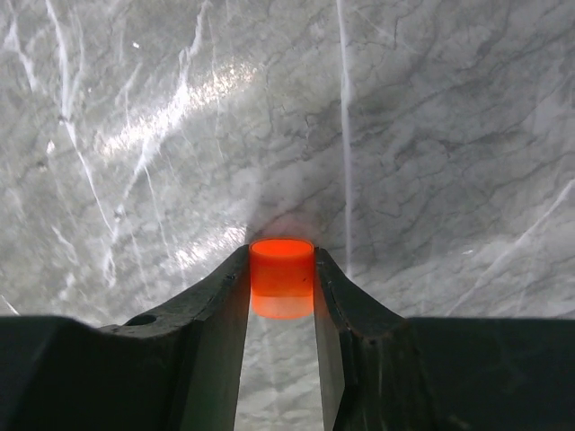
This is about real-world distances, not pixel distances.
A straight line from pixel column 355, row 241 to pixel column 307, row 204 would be 1.0 inches long.
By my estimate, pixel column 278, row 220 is 5.8 inches from the camera.
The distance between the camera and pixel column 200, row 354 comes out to 2.6 inches.
